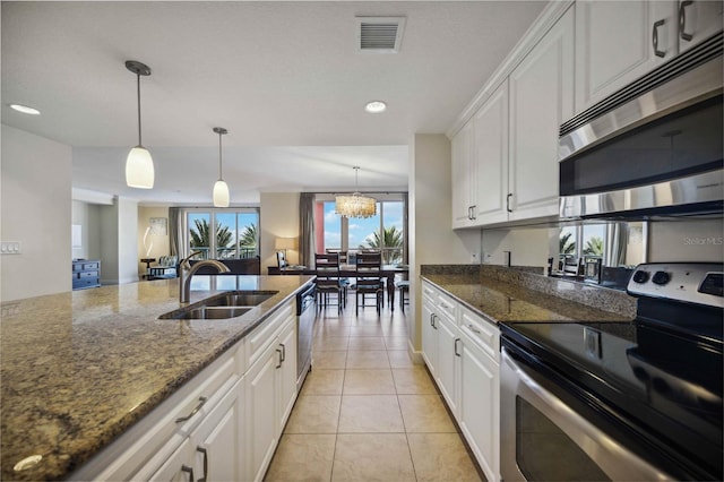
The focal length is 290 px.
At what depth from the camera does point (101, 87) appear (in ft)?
6.47

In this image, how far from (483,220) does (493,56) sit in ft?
3.47

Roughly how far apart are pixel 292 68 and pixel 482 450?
92.2 inches

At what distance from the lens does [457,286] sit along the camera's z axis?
2156 mm

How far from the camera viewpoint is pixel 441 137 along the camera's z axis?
2.93 metres

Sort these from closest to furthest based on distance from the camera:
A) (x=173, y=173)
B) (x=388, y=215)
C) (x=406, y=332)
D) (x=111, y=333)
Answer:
(x=111, y=333) → (x=406, y=332) → (x=173, y=173) → (x=388, y=215)

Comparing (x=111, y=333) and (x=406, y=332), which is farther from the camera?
(x=406, y=332)

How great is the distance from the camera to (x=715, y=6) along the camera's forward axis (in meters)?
0.71

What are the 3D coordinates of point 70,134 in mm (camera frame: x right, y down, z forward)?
(-2862, -1050, 2812)

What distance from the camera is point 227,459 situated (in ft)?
3.30

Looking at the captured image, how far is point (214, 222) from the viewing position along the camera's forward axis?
9.39m

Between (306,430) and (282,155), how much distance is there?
365 centimetres

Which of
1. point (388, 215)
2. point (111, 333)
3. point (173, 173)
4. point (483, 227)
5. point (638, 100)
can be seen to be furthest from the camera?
point (388, 215)

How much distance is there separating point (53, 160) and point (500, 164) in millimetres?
4329

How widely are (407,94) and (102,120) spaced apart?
264cm

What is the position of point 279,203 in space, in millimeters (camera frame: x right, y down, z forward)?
(-2075, -959, 7242)

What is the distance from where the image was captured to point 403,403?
2191mm

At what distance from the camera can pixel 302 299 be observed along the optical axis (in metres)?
2.23

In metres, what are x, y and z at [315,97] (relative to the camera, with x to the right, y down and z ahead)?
(-0.35, -1.06, 2.12)

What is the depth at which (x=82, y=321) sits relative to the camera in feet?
3.92

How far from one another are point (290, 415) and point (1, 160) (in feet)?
11.4

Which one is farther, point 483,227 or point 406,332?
point 406,332

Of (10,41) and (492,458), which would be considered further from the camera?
(10,41)
